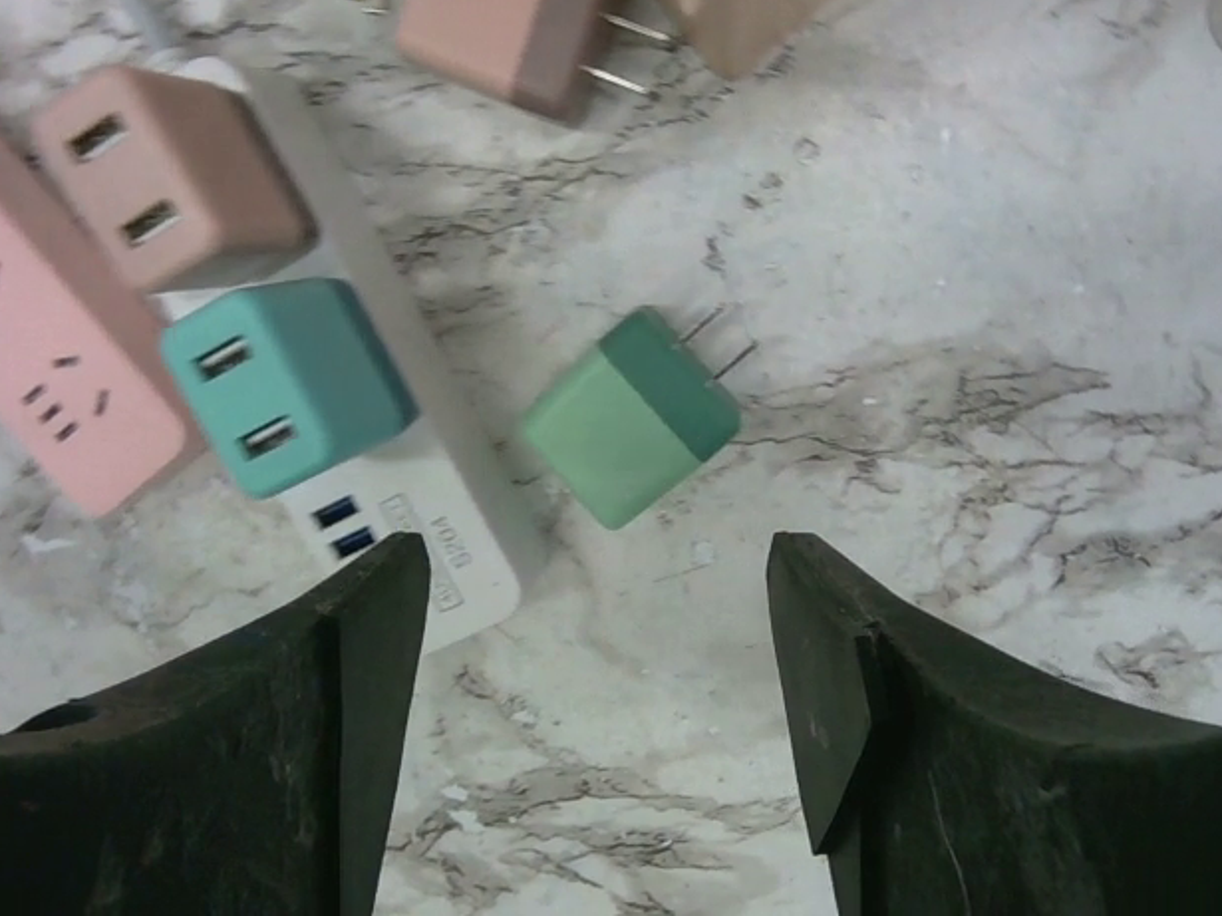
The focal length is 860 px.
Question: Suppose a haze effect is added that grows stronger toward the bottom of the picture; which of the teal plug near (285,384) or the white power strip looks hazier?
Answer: The white power strip.

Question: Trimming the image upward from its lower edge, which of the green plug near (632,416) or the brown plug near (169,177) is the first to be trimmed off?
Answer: The green plug.

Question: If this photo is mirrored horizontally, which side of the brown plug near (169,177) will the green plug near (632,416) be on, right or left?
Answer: Left.

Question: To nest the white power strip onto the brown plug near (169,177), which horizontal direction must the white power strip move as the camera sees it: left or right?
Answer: Left.

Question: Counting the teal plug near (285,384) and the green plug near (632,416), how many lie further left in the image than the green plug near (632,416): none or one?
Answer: One.

